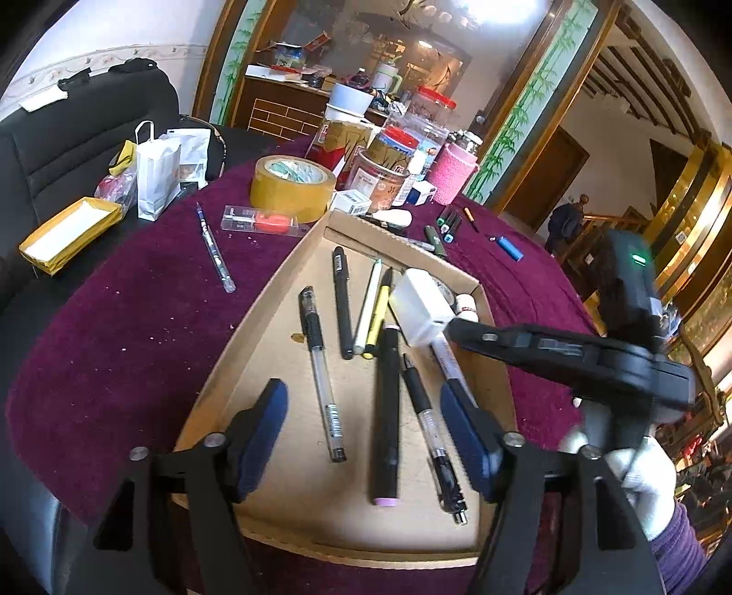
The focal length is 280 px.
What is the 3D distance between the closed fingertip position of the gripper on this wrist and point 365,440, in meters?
0.069

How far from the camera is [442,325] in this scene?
0.226 m

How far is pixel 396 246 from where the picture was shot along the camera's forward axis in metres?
0.311

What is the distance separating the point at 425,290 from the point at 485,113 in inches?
54.72

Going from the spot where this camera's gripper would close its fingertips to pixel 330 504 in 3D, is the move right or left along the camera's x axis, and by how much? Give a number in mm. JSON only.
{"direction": "left", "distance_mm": 20}

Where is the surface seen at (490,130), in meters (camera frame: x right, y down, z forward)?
(0.594, -0.838, 1.038)

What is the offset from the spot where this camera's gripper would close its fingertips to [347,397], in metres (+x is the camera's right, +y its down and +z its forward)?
(-0.012, 0.028, 0.061)

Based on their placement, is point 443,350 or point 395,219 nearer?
point 443,350

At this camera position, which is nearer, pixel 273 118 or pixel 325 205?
pixel 325 205

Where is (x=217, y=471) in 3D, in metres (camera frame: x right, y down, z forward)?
(-0.041, 0.046, 0.062)

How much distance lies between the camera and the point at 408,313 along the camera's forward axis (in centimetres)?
24.8

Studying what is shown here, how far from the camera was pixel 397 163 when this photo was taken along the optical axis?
0.351 meters

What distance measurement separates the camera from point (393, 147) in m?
0.336

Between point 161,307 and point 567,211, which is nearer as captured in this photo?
point 161,307

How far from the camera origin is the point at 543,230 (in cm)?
429.4

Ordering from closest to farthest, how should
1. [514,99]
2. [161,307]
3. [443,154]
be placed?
1. [161,307]
2. [443,154]
3. [514,99]

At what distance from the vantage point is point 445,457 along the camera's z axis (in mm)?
179

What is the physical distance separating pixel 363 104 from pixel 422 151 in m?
0.152

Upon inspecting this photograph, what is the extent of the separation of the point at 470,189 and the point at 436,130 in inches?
42.02

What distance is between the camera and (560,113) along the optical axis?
0.874 m

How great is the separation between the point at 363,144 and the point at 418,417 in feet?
1.257

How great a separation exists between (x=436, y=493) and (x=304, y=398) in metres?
0.117

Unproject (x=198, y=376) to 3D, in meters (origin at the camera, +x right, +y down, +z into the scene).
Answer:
(-0.112, 0.046, 0.163)

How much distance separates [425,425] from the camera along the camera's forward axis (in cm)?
19.7

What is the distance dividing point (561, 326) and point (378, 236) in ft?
1.390

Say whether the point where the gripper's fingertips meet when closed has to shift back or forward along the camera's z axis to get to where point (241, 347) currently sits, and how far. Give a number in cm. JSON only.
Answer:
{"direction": "forward", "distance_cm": 3.1}

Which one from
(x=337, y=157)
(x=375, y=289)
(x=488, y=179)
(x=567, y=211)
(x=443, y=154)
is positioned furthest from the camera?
(x=567, y=211)
